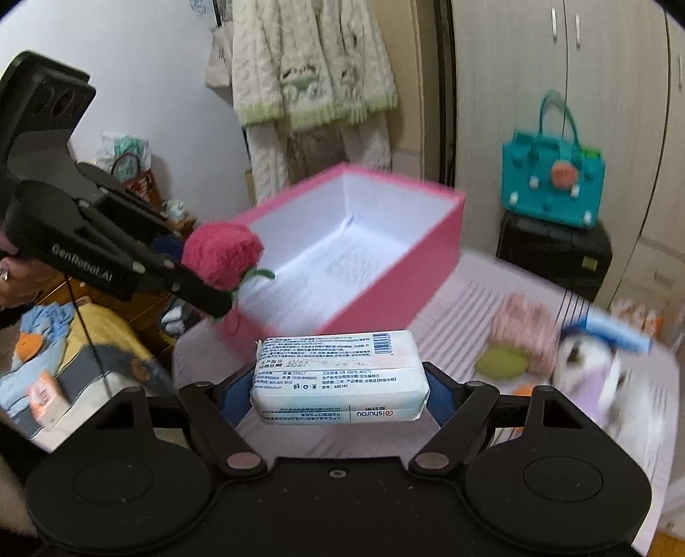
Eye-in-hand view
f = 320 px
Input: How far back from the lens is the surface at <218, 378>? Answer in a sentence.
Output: The surface at <218, 378> is at a depth of 0.334 metres.
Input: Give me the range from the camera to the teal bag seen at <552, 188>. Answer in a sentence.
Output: Measured from the camera, the teal bag seen at <552, 188> is 0.681 metres away.
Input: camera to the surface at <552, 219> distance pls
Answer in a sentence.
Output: The z-distance from the camera to the surface at <552, 219> is 0.735 metres.
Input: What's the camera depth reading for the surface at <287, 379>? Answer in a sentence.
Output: The photo places the surface at <287, 379> at a depth of 0.123 metres.
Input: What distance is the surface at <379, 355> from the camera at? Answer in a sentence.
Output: Measured from the camera, the surface at <379, 355> is 0.131 metres away.
